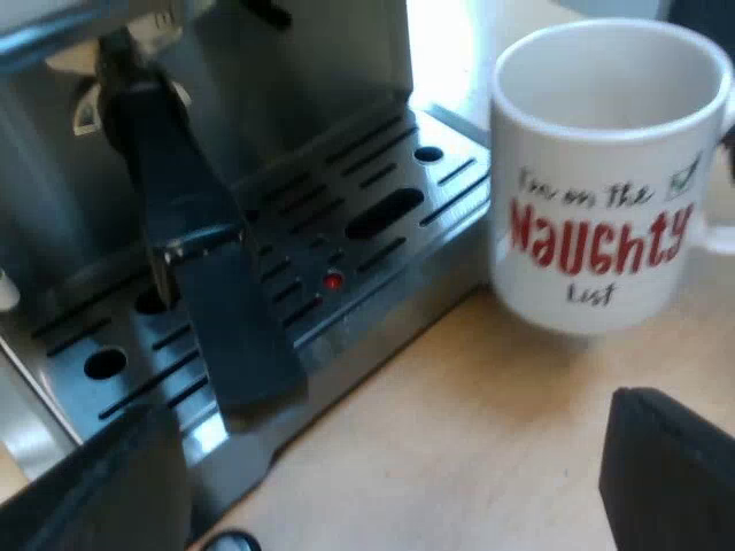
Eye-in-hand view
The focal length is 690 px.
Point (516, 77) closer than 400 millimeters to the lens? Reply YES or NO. YES.
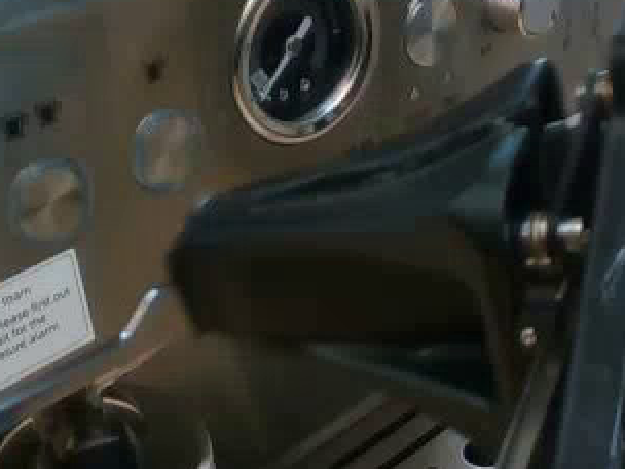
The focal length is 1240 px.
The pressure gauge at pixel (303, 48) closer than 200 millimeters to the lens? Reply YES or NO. NO.
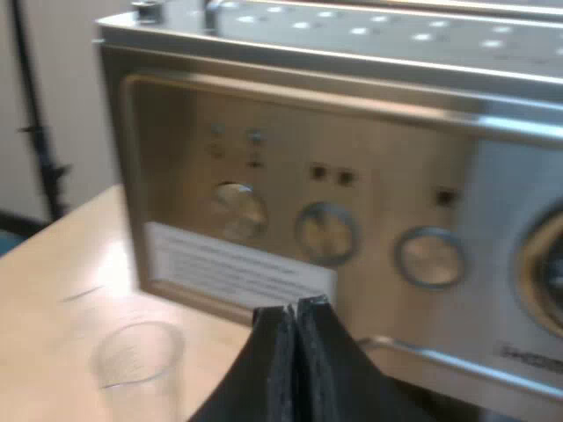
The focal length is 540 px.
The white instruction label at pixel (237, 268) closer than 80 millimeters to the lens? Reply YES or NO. NO.
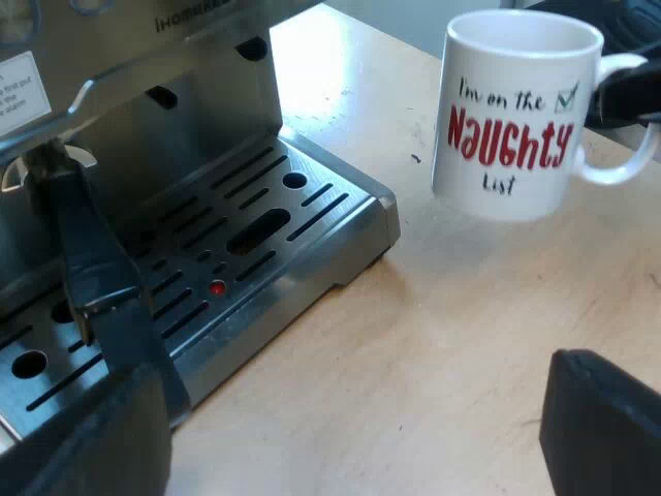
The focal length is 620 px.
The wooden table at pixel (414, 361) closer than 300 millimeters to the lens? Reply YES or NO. NO.
